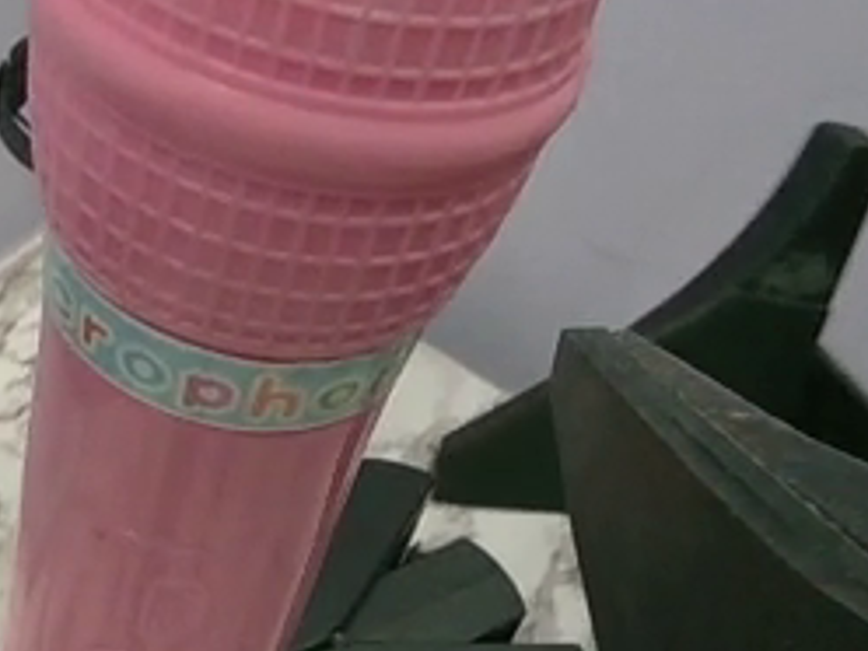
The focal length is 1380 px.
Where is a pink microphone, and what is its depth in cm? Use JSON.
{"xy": [295, 145], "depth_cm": 9.6}
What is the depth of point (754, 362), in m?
0.306
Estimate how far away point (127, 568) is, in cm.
13.1
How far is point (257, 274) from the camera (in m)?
0.104
